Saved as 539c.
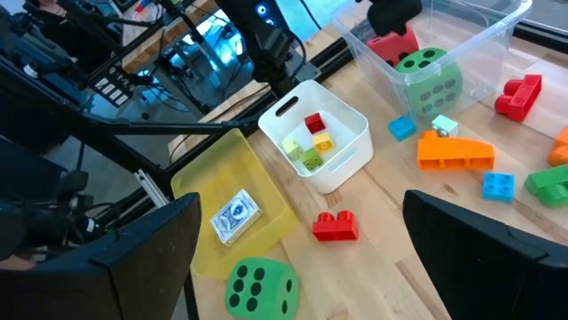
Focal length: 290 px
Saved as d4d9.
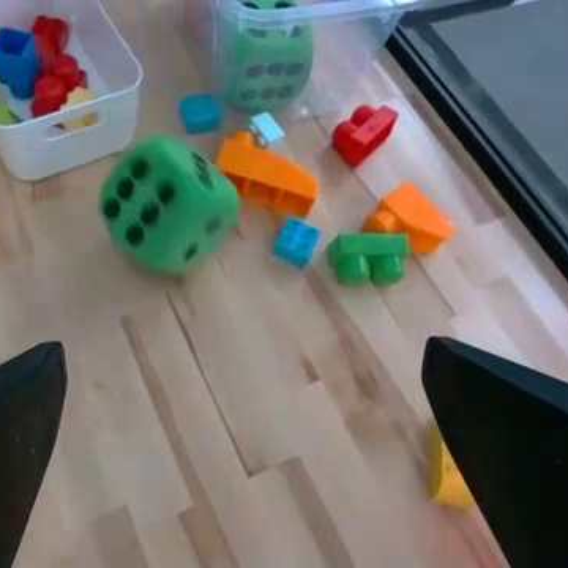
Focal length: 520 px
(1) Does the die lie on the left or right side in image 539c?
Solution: right
